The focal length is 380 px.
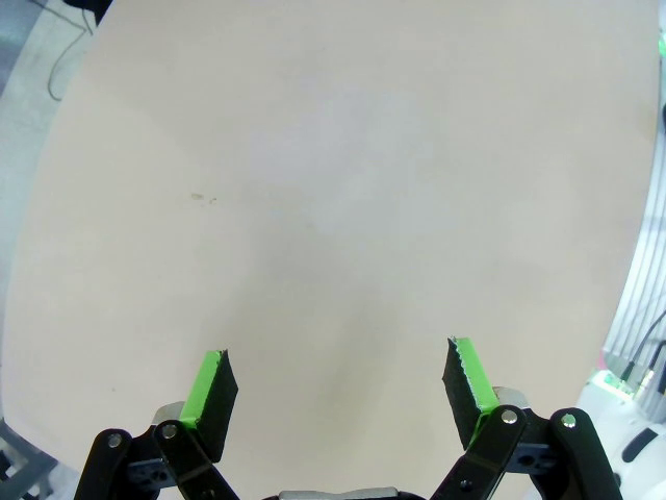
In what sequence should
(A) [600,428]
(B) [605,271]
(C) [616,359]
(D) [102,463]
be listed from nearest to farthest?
(D) [102,463], (B) [605,271], (A) [600,428], (C) [616,359]

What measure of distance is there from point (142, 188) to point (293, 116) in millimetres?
142

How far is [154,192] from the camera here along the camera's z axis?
0.951 feet

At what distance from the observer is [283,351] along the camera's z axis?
0.308 metres

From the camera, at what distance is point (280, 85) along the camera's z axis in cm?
29.2

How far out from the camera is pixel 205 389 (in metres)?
0.114

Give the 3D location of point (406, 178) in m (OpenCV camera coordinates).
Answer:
(0.061, -0.064, 0.306)

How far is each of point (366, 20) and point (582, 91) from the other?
0.239m

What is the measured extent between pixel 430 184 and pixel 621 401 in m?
0.443

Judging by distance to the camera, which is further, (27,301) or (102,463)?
(27,301)

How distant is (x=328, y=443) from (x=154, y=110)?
1.095ft

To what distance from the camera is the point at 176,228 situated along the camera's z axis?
0.964 feet

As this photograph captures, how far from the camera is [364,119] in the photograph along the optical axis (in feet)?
0.983

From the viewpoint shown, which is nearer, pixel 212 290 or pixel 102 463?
pixel 102 463

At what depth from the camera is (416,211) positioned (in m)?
0.309

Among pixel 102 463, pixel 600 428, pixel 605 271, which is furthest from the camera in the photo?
pixel 600 428

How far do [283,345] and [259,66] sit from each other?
0.237 m

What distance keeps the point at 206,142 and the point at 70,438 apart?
33.6 centimetres

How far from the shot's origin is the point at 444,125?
305 mm

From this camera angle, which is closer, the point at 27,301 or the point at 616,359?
the point at 27,301

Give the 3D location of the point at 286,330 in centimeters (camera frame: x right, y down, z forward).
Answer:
(-3.8, 6.2, 30.7)

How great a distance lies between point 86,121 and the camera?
0.279m

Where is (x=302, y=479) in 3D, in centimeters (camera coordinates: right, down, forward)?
(-2.9, 21.5, 31.8)
